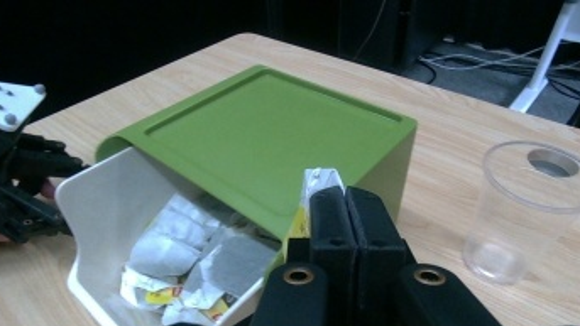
In the picture, would the cup at (541,188) be moved right or left to get to the green lid at (268,125)? left
Would the cup at (541,188) turn out too wide for fingers spreading to 9 centimetres? Write 1 for yes and 0 for no. 0
Moving the cup at (541,188) toward the green lid at (268,125): up or down, as seen in the picture? up
